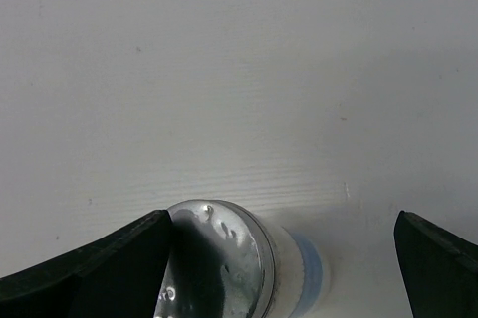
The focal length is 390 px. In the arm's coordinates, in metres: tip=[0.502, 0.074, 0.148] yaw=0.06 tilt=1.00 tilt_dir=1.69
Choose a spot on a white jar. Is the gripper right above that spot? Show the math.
White jar: at (227, 277)
Going straight down, the gripper lands at: (303, 219)
Error right in the image ≈ -0.019 m
Error up in the image ≈ -0.021 m
Image right, in the arm's axes = (cos(yaw), sin(yaw)) = (cos(0.06), sin(0.06)) = (0.998, 0.060)
Image up, in the arm's axes = (-sin(yaw), cos(yaw)) = (-0.060, 0.998)
Move = error right * image right + error up * image up = -0.019 * (0.998, 0.060) + (-0.021) * (-0.060, 0.998) = (-0.018, -0.022) m
Goal = tip + move = (0.502, 0.074) + (-0.018, -0.022) = (0.484, 0.052) m
Distance to move = sqrt((-0.018)^2 + (-0.022)^2) = 0.028 m
Lined up (within 0.02 m)? 0.028 >= 0.02, so no
